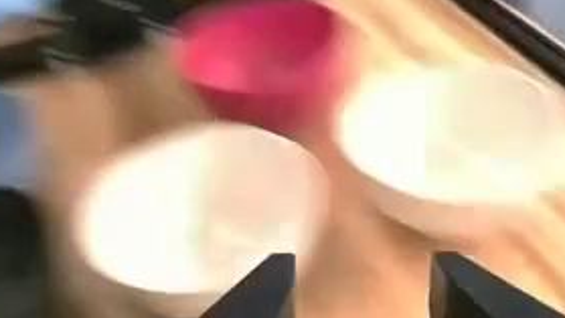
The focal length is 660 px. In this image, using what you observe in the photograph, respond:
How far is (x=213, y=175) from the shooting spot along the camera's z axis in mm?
475

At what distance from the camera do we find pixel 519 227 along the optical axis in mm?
452

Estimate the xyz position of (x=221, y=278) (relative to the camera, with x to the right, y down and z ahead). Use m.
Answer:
(-0.039, 0.078, 0.429)

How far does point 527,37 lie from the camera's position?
61.2 cm

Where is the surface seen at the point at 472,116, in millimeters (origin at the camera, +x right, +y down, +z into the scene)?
(147, -33, 500)

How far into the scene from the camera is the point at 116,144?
0.601 m

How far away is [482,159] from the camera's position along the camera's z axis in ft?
1.654

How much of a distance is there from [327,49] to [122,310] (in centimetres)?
28.2

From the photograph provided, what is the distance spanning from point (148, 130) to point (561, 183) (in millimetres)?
358

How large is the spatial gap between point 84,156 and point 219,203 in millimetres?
184

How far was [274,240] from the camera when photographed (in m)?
0.444

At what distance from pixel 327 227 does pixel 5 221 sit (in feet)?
0.743

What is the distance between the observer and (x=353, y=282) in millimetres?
438

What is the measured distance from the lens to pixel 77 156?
1.954 feet

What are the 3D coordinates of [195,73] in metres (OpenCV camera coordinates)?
(-0.075, -0.074, 0.579)

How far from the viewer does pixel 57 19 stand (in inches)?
28.21

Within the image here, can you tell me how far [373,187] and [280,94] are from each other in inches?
5.56
